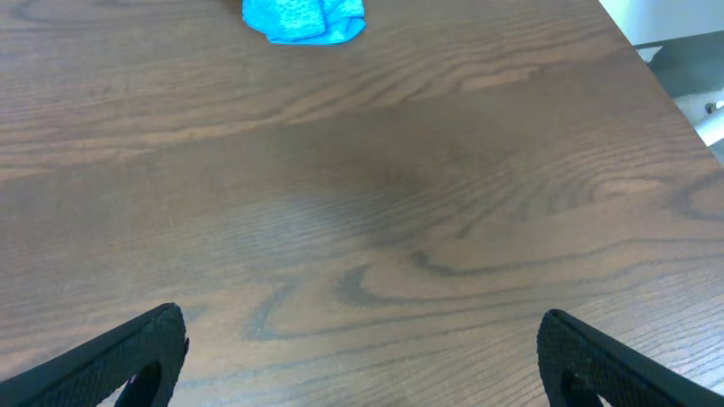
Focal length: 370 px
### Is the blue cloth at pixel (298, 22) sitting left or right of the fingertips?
I'd say left.

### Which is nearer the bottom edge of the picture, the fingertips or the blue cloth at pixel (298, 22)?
The fingertips are nearer the bottom of the picture than the blue cloth at pixel (298, 22).

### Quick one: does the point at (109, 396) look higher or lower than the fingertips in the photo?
In the photo, the point at (109, 396) appears lower than the fingertips.

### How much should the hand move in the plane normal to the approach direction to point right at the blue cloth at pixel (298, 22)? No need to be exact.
Go 8 centimeters left and 9 centimeters up.

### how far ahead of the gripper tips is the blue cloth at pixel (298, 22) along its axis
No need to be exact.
Looks like 42 centimeters.

